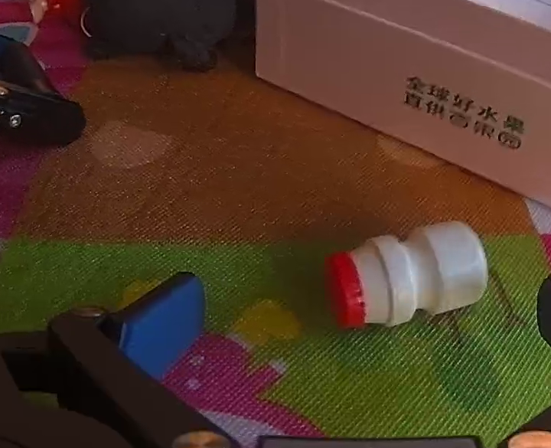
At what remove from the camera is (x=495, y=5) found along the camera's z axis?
32.2 centimetres

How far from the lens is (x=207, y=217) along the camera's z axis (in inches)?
7.91

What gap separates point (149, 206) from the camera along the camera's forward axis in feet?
0.672

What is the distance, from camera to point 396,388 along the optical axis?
15.2cm

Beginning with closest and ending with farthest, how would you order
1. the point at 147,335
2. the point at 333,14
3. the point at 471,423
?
the point at 147,335 → the point at 471,423 → the point at 333,14

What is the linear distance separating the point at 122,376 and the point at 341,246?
0.399ft

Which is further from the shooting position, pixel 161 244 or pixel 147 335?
pixel 161 244

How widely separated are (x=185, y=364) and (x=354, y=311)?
0.166ft

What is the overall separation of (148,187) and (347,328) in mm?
93

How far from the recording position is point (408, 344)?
163 mm

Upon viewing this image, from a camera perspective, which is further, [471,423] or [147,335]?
[471,423]

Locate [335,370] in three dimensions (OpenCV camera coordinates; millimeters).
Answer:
(16, 41, 157)

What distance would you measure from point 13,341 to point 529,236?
169mm

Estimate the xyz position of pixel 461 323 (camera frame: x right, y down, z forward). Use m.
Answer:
(0.056, 0.032, 0.167)

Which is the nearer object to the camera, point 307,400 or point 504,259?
point 307,400

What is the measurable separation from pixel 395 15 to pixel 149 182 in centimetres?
11.1

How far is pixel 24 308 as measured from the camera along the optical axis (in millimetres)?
172

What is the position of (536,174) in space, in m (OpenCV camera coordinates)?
(0.096, -0.017, 0.196)

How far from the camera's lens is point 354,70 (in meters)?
0.219

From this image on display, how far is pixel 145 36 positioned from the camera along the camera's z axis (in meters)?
0.250

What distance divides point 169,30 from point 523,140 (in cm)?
16.0

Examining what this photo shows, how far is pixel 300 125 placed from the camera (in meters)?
0.236

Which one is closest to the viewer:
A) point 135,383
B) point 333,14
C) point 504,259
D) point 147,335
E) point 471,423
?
point 135,383
